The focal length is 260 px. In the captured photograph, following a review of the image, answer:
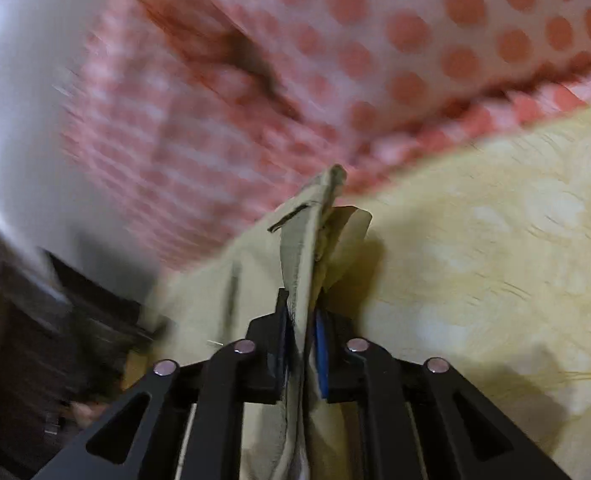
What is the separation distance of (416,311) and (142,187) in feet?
1.343

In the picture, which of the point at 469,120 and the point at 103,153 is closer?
the point at 469,120

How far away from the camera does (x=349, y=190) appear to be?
215mm

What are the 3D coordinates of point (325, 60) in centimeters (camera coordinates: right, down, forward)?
(2.2, -13.6, 16.3)

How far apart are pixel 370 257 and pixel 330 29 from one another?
0.165 metres

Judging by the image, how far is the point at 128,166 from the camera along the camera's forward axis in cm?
34.2

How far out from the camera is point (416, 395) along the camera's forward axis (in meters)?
0.064

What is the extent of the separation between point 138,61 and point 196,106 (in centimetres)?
11.3

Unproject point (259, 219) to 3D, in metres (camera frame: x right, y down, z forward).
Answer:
(-0.043, -0.025, 0.311)

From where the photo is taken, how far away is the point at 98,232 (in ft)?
2.396

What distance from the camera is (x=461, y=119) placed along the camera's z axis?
0.476 ft

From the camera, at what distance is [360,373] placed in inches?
2.83

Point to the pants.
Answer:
(302, 251)

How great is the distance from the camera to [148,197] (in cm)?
37.1

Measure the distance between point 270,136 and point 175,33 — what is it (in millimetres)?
177

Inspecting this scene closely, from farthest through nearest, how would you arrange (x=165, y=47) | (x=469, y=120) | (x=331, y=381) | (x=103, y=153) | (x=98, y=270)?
(x=98, y=270) → (x=103, y=153) → (x=165, y=47) → (x=469, y=120) → (x=331, y=381)

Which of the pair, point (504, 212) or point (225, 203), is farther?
point (225, 203)

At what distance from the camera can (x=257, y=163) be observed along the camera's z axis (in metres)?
0.276
